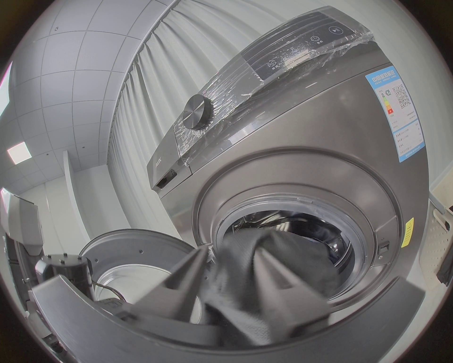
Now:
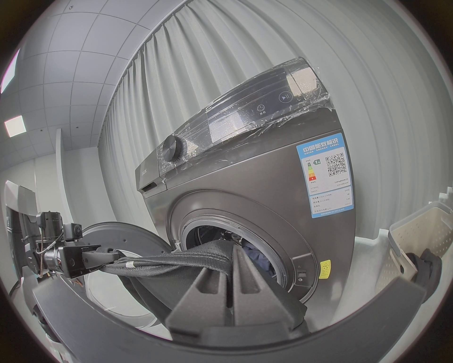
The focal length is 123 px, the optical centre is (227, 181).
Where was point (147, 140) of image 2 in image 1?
[154, 143]
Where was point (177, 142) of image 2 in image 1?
[204, 102]
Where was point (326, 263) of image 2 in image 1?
[410, 223]
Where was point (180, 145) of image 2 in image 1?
[210, 105]
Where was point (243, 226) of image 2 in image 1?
[316, 200]
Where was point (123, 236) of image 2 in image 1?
[138, 247]
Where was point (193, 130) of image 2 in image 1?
[226, 80]
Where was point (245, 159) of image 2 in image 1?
[313, 95]
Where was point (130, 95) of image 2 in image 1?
[132, 105]
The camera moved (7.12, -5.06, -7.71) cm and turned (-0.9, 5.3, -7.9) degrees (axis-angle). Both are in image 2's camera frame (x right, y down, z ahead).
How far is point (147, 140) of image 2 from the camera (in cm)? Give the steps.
Match in image 1: (154, 143)
Lens distortion: too large to triangulate
Estimated depth ≈ 109.2 cm
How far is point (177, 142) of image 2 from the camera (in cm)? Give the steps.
Match in image 1: (204, 102)
Lens distortion: too large to triangulate
Estimated depth ≈ 23.6 cm
